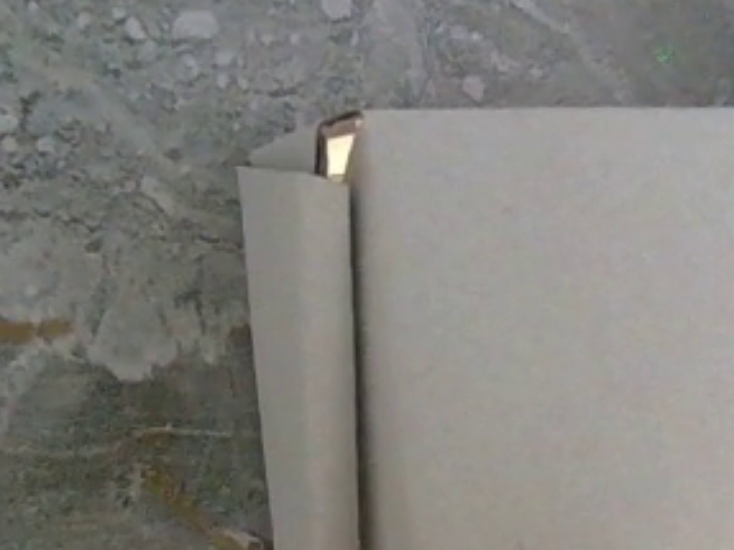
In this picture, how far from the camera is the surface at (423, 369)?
9.3cm
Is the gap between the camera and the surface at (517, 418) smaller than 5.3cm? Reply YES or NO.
NO
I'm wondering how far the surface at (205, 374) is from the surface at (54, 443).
1.7cm
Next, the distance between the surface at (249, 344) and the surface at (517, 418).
3.4cm
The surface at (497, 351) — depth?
9.4cm
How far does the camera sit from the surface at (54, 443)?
10.8cm
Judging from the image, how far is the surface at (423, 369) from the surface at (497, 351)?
0.7cm
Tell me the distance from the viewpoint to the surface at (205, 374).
11.3cm
